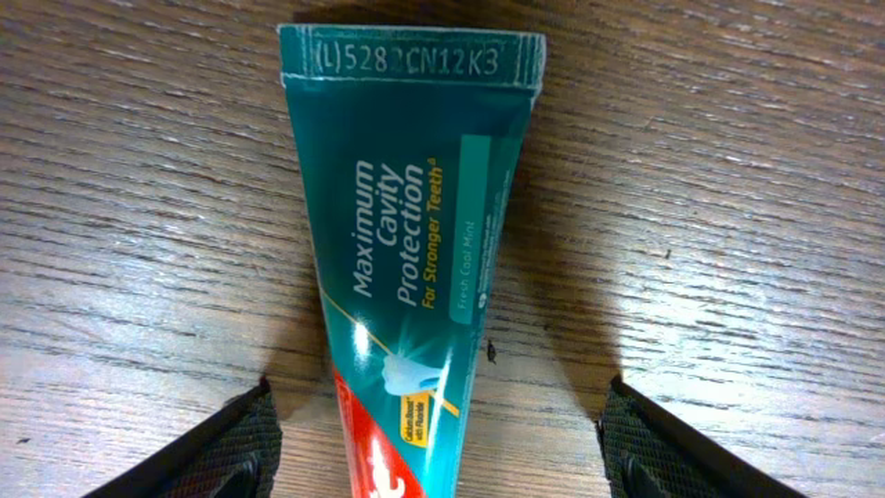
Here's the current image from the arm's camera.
Compared with the fingertips, the toothpaste tube at pixel (410, 97) sits off to the side by 0.3 cm to the left.
